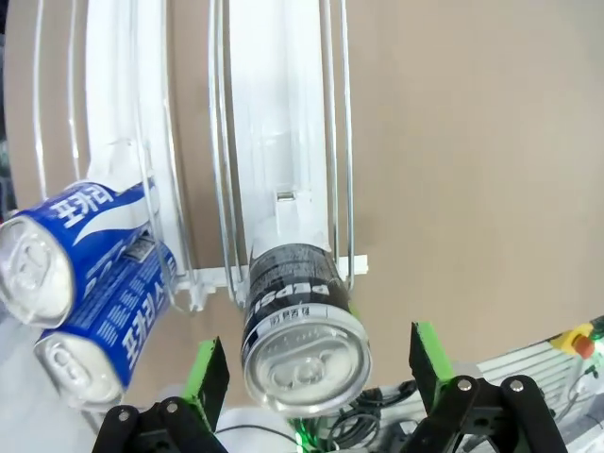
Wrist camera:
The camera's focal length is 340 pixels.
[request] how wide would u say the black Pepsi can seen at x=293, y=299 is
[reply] 0.050 m
